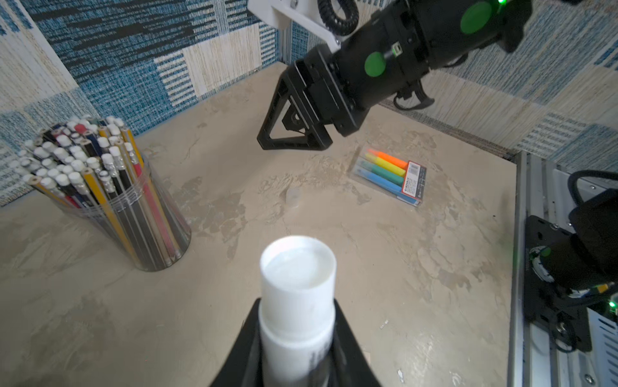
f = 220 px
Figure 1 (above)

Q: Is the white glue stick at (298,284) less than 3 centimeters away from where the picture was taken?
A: No
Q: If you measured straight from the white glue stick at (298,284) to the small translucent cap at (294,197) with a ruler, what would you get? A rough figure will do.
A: 34 centimeters
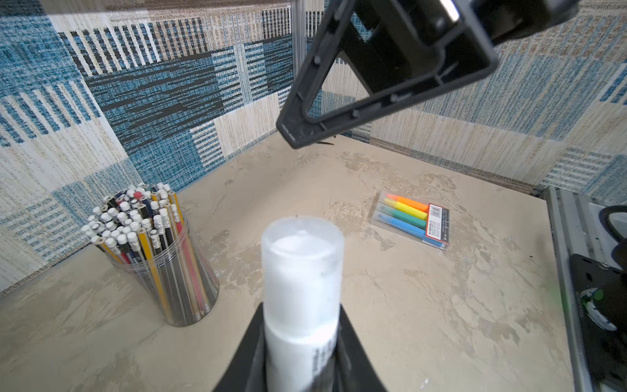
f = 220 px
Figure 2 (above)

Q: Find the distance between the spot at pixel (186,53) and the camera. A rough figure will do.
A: 48 centimeters
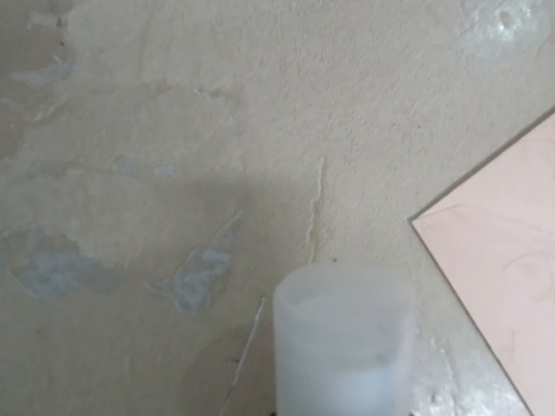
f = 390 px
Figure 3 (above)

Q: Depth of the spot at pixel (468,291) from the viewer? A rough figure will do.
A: 10 centimeters
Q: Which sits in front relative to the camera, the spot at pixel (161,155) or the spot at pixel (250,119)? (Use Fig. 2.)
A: The spot at pixel (161,155)
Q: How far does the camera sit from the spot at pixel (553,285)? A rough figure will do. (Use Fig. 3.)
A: 10 centimeters
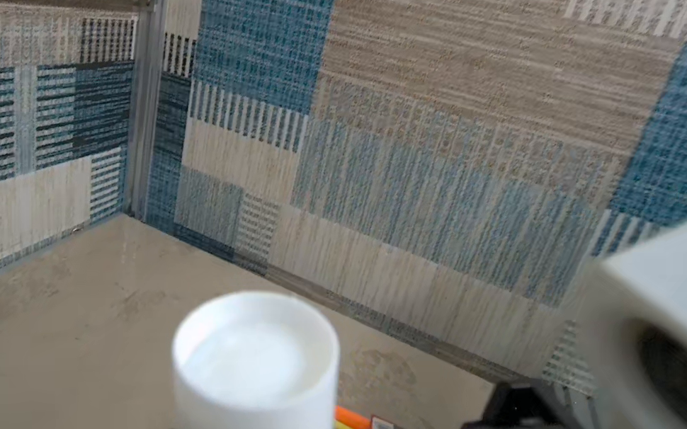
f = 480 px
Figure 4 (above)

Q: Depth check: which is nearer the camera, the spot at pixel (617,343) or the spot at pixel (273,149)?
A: The spot at pixel (617,343)
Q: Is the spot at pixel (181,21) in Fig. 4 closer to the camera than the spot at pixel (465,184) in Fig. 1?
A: No
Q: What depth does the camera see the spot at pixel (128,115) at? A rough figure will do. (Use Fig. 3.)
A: 11 centimeters
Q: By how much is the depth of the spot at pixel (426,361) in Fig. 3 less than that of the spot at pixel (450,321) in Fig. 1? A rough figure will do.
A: 19 centimeters
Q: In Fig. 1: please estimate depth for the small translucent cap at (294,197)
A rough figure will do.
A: 40 centimeters
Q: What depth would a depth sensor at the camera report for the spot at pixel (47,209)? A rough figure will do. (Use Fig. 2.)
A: 39 centimeters
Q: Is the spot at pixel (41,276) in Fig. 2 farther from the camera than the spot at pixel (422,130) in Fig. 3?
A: Yes
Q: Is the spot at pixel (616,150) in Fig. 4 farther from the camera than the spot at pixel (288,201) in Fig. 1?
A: Yes
